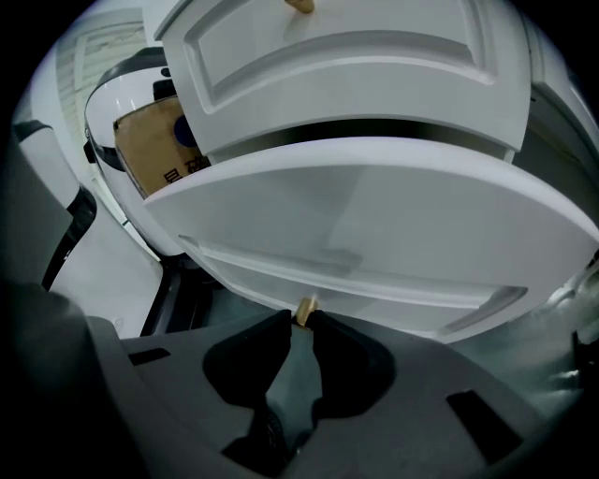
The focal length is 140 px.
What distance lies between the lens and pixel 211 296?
0.652 meters

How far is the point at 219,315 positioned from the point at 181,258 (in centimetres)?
32.3

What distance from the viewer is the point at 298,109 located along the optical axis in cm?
10.1

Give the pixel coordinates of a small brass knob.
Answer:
[304, 310]

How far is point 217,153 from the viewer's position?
0.171 meters

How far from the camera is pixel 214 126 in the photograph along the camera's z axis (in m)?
0.133

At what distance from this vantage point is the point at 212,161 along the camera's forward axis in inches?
7.07

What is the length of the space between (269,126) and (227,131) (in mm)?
59

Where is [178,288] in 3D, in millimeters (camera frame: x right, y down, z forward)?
(-529, 209, 476)

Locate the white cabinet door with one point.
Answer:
[374,235]

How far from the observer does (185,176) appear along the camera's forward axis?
233mm

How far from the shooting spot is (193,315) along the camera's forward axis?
504mm

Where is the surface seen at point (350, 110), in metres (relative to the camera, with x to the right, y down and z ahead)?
(0.039, -0.105, 0.089)

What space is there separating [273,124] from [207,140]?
109 millimetres

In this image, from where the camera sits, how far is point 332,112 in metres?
0.094
